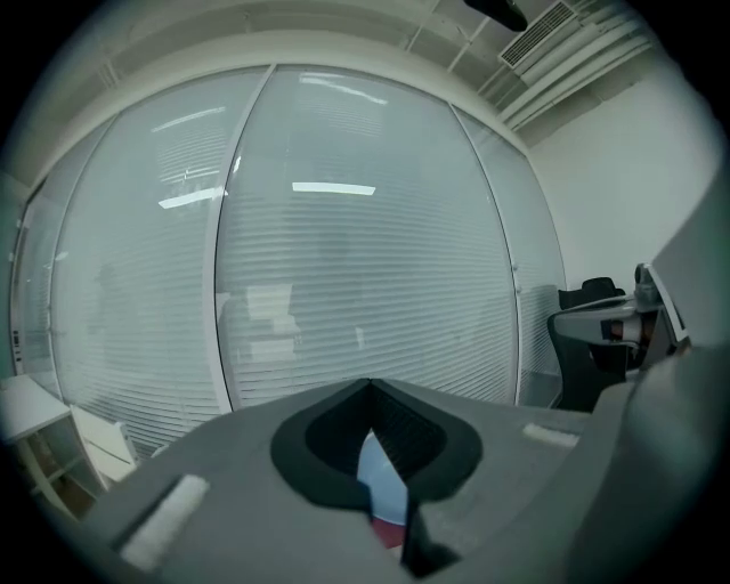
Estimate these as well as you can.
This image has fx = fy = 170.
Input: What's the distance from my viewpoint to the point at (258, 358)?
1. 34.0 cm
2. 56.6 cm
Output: 1
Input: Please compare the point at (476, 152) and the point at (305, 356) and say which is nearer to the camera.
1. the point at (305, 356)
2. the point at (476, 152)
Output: 1
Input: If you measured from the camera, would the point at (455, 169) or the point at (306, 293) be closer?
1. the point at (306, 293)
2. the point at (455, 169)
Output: 1
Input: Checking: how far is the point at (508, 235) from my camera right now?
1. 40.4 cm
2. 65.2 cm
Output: 2
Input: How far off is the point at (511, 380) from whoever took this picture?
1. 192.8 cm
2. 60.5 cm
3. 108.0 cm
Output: 2
